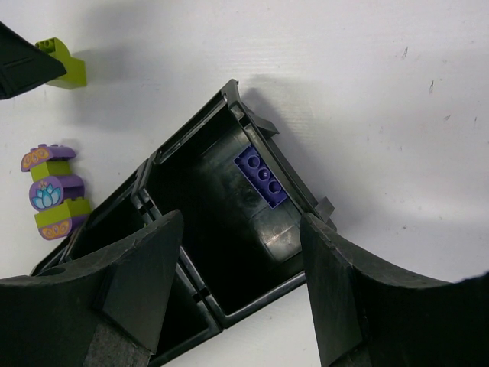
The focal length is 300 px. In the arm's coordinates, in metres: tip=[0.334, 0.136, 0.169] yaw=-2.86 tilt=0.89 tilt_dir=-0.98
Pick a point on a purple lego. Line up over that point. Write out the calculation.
Purple lego: pixel (262, 177)
Where the gripper would land: (303, 194)
Offset right in the picture ~ -0.039 m
Offset up in the picture ~ 0.016 m
Picture right, in the arm's axes = (cos(yaw), sin(yaw)) = (cos(-2.86), sin(-2.86)) = (-0.961, -0.278)
Picture up, in the arm's axes = (-sin(yaw), cos(yaw)) = (0.278, -0.961)
Move = offset right * picture right + offset up * picture up = -0.039 * (-0.961, -0.278) + 0.016 * (0.278, -0.961) = (0.042, -0.005) m
Goal = tip + move = (0.334, 0.136) + (0.042, -0.005) = (0.376, 0.131) m
Length of the move = sqrt(0.042**2 + (-0.005)**2) = 0.042 m
Lined up before the move (within 0.02 m)? 0.042 >= 0.02, so no
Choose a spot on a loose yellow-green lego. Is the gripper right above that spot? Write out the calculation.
Loose yellow-green lego: pixel (75, 73)
Where the gripper would land: (303, 194)
Offset right in the picture ~ -0.273 m
Offset up in the picture ~ 0.142 m
Picture right, in the arm's axes = (cos(yaw), sin(yaw)) = (cos(-2.86), sin(-2.86)) = (-0.961, -0.278)
Picture up, in the arm's axes = (-sin(yaw), cos(yaw)) = (0.278, -0.961)
Move = offset right * picture right + offset up * picture up = -0.273 * (-0.961, -0.278) + 0.142 * (0.278, -0.961) = (0.302, -0.061) m
Goal = tip + move = (0.334, 0.136) + (0.302, -0.061) = (0.636, 0.075) m
Length of the move = sqrt(0.302**2 + (-0.061)**2) = 0.308 m
Lined up (within 0.02 m)? 0.308 >= 0.02, so no
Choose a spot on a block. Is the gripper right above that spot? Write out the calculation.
Block: pixel (53, 191)
Where the gripper would land: (303, 194)
Offset right in the picture ~ -0.301 m
Offset up in the picture ~ -0.001 m
Picture right, in the arm's axes = (cos(yaw), sin(yaw)) = (cos(-2.86), sin(-2.86)) = (-0.961, -0.278)
Picture up, in the arm's axes = (-sin(yaw), cos(yaw)) = (0.278, -0.961)
Move = offset right * picture right + offset up * picture up = -0.301 * (-0.961, -0.278) + (-0.001) * (0.278, -0.961) = (0.289, 0.085) m
Goal = tip + move = (0.334, 0.136) + (0.289, 0.085) = (0.623, 0.221) m
Length of the move = sqrt(0.289**2 + 0.085**2) = 0.301 m
Lined up (within 0.02 m)? 0.301 >= 0.02, so no
